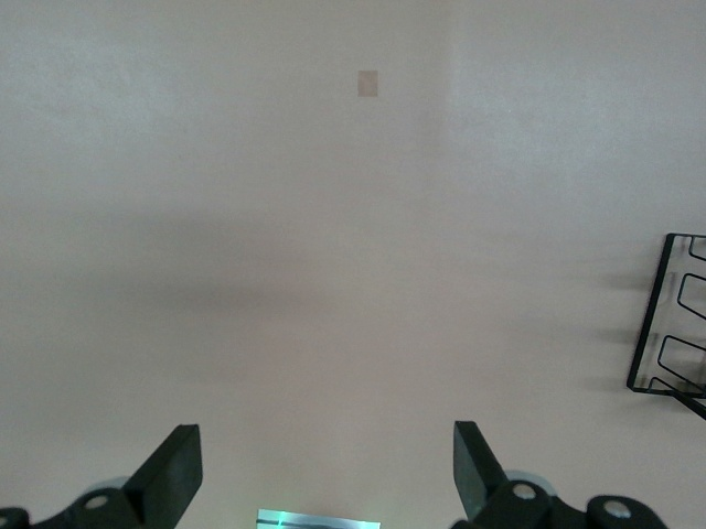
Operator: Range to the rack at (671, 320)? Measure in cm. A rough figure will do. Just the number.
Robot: 58
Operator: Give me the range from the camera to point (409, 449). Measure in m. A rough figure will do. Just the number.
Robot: 0.64
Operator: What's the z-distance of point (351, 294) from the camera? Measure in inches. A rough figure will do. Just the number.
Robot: 23
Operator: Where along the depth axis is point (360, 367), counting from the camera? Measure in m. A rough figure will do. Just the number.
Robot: 0.61
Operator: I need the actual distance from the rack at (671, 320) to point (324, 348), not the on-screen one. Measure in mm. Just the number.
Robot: 479
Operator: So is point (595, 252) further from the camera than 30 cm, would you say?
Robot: Yes
